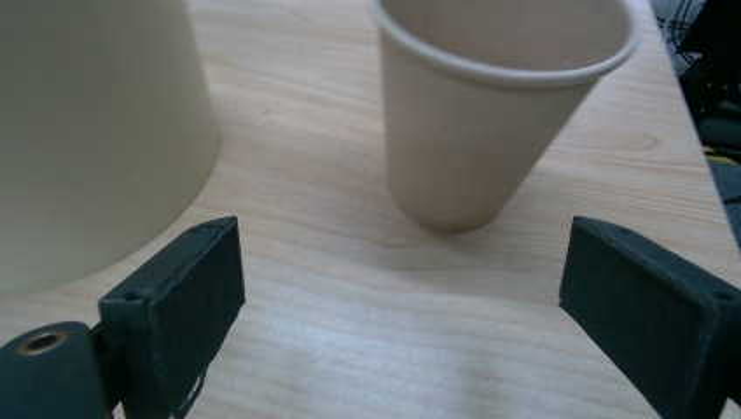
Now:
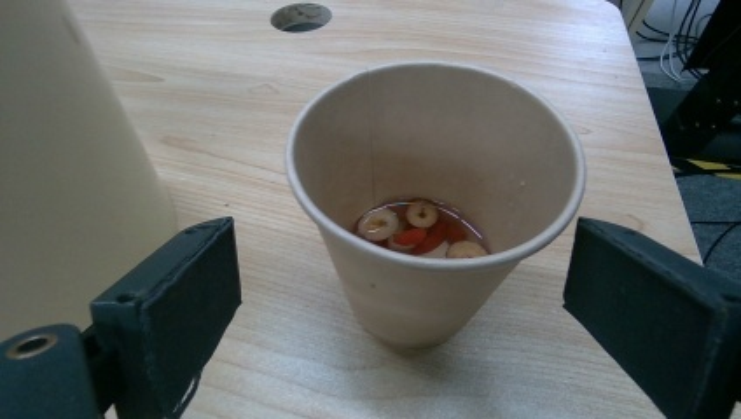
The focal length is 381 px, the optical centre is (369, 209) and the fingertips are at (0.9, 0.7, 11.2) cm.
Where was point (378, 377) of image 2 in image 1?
[418, 253]
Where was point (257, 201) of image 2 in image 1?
[296, 110]
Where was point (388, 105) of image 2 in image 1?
out of view
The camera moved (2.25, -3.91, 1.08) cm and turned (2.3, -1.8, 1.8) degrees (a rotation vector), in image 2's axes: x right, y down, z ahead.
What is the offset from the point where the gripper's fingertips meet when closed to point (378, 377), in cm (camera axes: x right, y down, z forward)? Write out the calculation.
Same point in image 1: (418, 253)
Lens distortion: small
With the camera's turn undone = (418, 253) rotated by (-2.3, 1.8, -1.8) degrees = (432, 267)
Shift in y = 267 − 377 = -110 px
Pixels from centre = 267 − 209 = 58 px
Depth = (focal length × move down − pixels from centre × move ahead) / shift = (381 × (-3.91) − 58 × 1.08) / (-110) = (-1489.71 − 62.64) / (-110) = -1552.35 / (-110) = 14.1 cm
Right of the camera = (x − centre x) × depth / focal length = (378 − 369) × 14.1 / 381 = 0.3 cm
Down from the camera = (y − centre y) × depth / focal length = (377 − 209) × 14.1 / 381 = 6.2 cm
From the fingertips = (right, down, depth) − fingertips = (0.3, 6.2, 14.1) − (0.9, 0.7, 11.2) = (-0.6, 5.5, 2.9) cm
Between the fingers? no
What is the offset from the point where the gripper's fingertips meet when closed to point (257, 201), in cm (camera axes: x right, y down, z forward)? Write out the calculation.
Same point in image 1: (296, 110)
Lens distortion: small
With the camera's turn undone = (296, 110) rotated by (-2.3, 1.8, -1.8) degrees = (306, 129)
Shift in y = 129 − 201 = -72 px
Pixels from centre = 129 − 209 = -80 px
Depth = (focal length × move down − pixels from centre × move ahead) / shift = (381 × (-3.91) − (-80) × 1.08) / (-72) = (-1489.71 − (-86.4)) / (-72) = -1403.31 / (-72) = 19.5 cm
Right of the camera = (x − centre x) × depth / focal length = (257 − 369) × 19.5 / 381 = -5.7 cm
Down from the camera = (y − centre y) × depth / focal length = (201 − 209) × 19.5 / 381 = -0.4 cm
From the fingertips = (right, down, depth) − fingertips = (-5.7, -0.4, 19.5) − (0.9, 0.7, 11.2) = (-6.6, -1.1, 8.3) cm
Between the fingers? no
